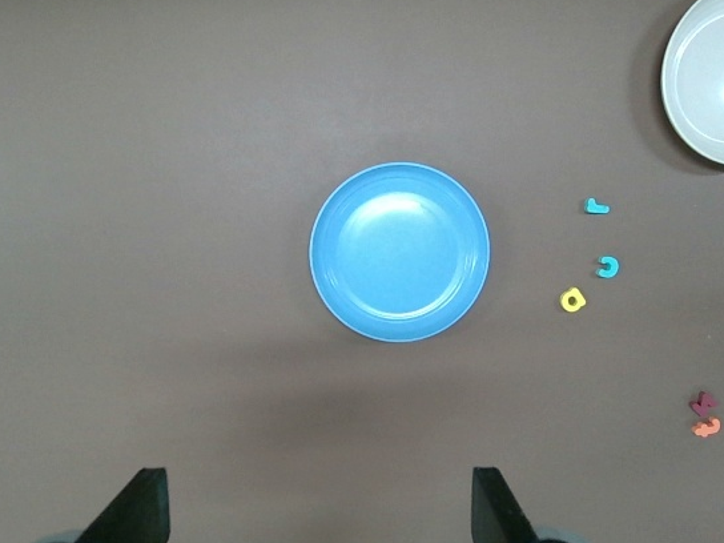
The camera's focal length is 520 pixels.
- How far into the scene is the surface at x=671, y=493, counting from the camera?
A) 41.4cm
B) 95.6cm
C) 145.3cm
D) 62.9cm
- D
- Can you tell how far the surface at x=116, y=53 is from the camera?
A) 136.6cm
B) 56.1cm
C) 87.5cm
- B
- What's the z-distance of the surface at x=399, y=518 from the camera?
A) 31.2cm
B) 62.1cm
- B
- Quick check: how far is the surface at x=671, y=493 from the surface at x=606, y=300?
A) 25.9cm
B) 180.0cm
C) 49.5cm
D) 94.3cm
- A
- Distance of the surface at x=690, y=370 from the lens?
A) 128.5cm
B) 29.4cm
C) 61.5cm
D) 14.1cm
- C
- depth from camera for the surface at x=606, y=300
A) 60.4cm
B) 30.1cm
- A
